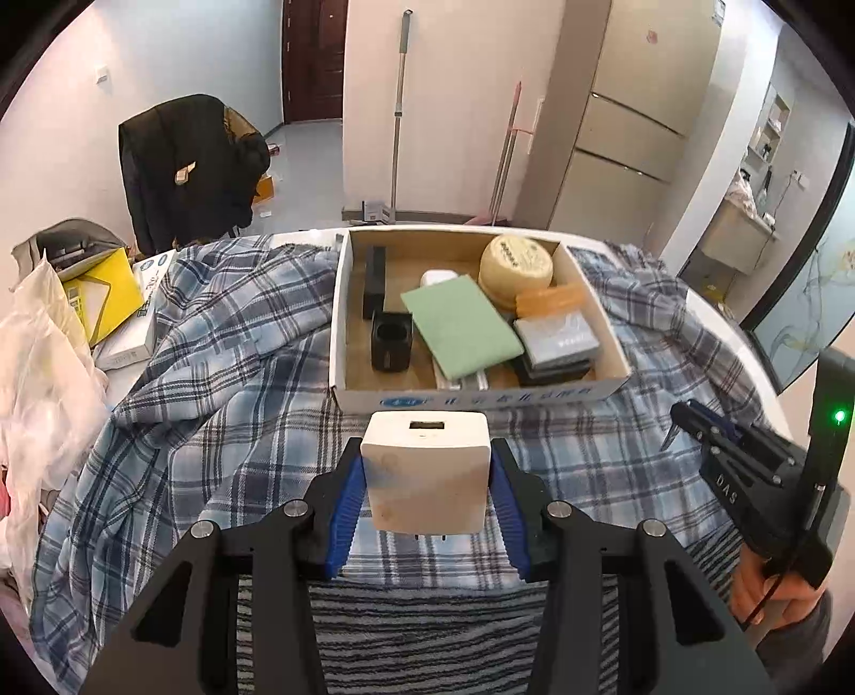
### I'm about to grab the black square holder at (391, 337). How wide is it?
3.0 centimeters

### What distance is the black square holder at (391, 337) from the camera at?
24.9 centimeters

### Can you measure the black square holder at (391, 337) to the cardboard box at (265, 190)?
214.2 centimeters

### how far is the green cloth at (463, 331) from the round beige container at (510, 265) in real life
8.3 centimeters

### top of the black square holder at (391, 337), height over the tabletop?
3.1 centimeters

